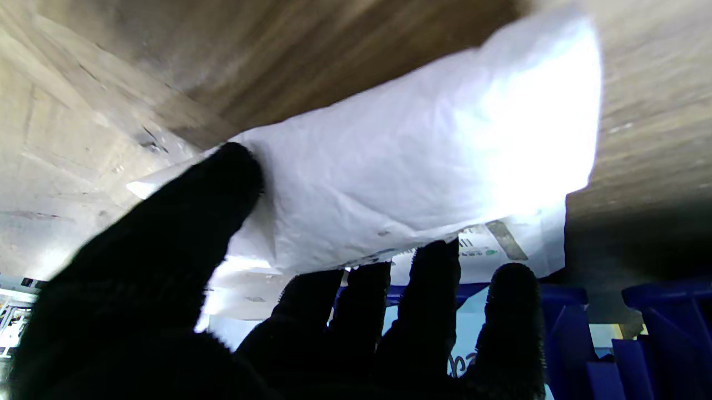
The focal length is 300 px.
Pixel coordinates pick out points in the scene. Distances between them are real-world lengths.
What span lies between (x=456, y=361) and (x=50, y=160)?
262 millimetres

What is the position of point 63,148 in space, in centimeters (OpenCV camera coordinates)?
(-11.8, -2.4, 12.7)

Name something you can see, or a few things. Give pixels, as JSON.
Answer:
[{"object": "parcel", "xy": [423, 161]}]

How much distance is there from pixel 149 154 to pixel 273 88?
0.072m

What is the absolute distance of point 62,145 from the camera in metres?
0.125

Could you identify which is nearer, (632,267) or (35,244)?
(632,267)

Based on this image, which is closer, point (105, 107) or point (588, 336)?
point (105, 107)

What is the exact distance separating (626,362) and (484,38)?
199 millimetres

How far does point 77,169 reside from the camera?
143mm

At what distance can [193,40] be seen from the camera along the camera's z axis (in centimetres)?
7.6

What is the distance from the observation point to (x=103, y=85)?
0.303 feet

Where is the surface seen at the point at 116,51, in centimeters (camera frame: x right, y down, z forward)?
(-6.1, -4.1, 8.1)

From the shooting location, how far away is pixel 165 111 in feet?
0.330

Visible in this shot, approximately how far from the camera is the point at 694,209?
0.118m

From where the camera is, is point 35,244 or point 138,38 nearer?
point 138,38

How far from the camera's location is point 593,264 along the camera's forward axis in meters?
0.181

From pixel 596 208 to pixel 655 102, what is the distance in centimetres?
6.1

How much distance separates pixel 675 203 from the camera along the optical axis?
0.116m
